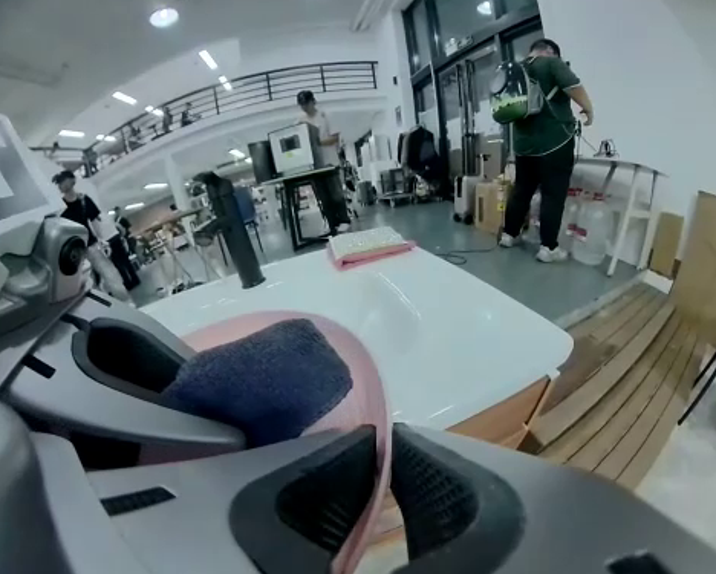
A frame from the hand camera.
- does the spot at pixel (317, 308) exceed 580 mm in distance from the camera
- nope
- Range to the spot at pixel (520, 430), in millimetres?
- approx. 182 mm
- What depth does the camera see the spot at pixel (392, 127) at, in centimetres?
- approx. 454.6 cm
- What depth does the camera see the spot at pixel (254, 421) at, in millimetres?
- approx. 97 mm
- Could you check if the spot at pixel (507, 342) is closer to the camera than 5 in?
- nope
